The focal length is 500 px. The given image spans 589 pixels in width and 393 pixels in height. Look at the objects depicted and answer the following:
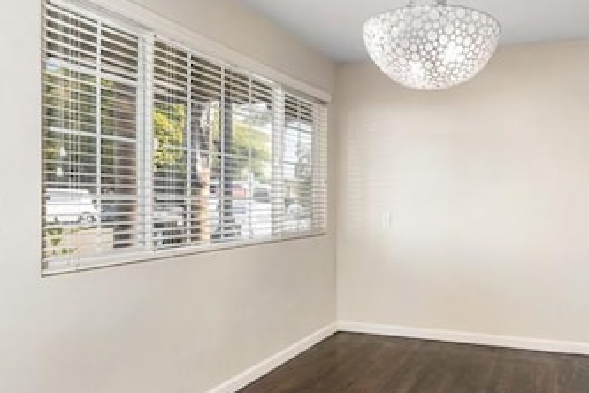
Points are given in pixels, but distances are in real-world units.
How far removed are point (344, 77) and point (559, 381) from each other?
2.97 m

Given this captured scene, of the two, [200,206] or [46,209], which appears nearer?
[46,209]

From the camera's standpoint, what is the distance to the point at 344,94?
4.43m

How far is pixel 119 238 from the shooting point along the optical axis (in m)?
2.50

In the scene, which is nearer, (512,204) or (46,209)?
(46,209)

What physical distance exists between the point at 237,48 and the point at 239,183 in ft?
2.73

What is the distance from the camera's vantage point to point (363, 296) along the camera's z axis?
4341mm

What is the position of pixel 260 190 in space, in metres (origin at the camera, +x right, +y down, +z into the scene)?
(-0.20, -0.04, 3.50)

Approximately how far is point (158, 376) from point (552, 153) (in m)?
3.05

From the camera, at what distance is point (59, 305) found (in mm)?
2222

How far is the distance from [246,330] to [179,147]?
48.7 inches

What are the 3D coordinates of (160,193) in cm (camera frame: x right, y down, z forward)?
(-65, -1, 271)

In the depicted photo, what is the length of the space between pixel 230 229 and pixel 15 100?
1.41 metres

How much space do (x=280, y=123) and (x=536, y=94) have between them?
1.98 m

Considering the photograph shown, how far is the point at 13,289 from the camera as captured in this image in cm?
207

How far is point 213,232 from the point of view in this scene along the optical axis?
10.1 ft

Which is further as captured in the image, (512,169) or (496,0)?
(512,169)

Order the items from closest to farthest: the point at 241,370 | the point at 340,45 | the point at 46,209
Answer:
1. the point at 46,209
2. the point at 241,370
3. the point at 340,45

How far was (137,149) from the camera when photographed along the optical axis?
2580 millimetres

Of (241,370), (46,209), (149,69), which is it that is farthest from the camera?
(241,370)

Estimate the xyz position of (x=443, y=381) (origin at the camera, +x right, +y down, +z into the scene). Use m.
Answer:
(0.98, 1.21, 3.13)

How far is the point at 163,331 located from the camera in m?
2.68

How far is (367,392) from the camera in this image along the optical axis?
120 inches
